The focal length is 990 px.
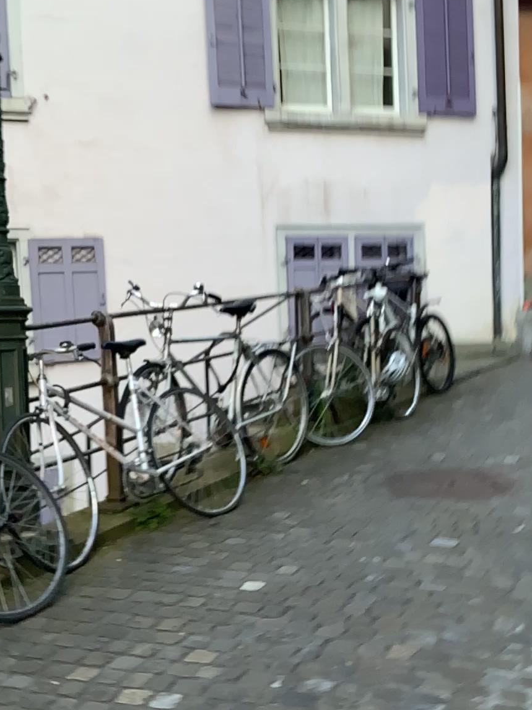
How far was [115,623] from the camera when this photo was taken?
345 cm

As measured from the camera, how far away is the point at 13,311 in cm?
408

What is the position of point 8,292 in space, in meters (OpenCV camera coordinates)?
(-1.05, -0.25, 4.09)

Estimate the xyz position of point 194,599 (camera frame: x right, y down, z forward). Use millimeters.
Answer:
(-261, 893, 3644)

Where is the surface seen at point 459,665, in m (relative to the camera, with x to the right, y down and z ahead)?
(0.59, 0.94, 3.01)

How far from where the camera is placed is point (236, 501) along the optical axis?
16.3 feet

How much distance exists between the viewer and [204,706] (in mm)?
2806

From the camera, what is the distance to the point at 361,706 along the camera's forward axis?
9.10 ft

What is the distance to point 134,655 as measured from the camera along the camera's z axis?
10.4 ft

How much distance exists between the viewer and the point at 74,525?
452 centimetres

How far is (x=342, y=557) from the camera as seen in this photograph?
13.3ft

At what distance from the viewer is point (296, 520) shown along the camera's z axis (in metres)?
4.61
